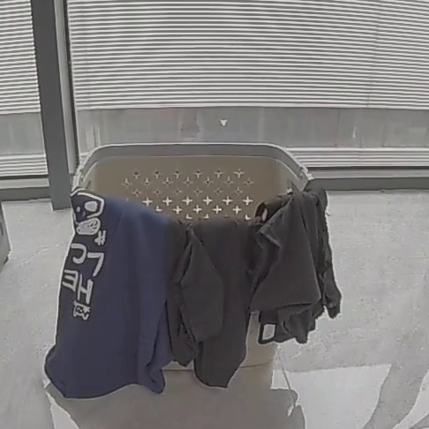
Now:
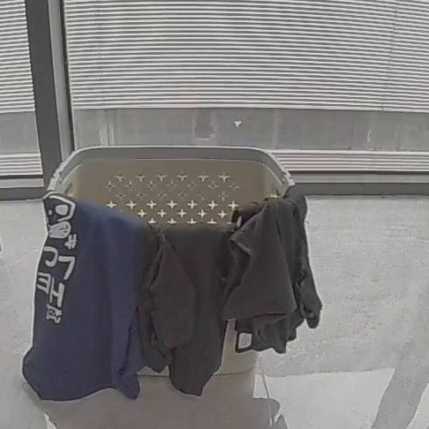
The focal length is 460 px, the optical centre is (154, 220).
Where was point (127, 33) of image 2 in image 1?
[125, 33]
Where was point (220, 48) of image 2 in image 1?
[222, 47]
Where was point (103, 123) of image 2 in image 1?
[99, 123]
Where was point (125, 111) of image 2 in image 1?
[121, 111]
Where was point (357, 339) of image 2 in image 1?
[369, 329]
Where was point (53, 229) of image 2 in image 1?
[81, 226]
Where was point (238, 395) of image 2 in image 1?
[260, 386]
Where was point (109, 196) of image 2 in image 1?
[127, 193]
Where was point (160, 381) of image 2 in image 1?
[184, 375]
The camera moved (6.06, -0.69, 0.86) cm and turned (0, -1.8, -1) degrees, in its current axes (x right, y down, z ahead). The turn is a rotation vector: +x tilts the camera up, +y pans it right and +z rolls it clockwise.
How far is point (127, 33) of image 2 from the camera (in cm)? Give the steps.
Match in image 1: (125, 33)
Lens distortion: too large to triangulate
Estimated depth: about 131.4 cm
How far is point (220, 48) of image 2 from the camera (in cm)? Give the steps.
Match in image 1: (222, 47)
Lens distortion: too large to triangulate
Estimated depth: about 133.6 cm
